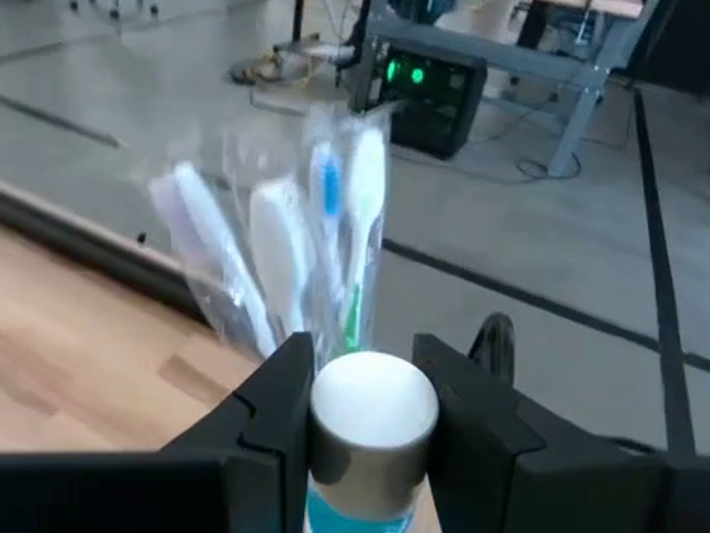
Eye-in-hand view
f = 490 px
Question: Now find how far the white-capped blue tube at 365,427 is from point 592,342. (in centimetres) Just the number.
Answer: 179.7

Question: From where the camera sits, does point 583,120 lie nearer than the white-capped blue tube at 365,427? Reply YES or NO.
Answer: NO.

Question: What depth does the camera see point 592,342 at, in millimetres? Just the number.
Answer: 1683

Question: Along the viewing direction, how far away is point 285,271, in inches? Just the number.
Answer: 5.4

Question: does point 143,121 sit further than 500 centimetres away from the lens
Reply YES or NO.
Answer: NO.

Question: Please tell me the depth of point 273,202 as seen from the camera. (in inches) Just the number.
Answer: 5.0

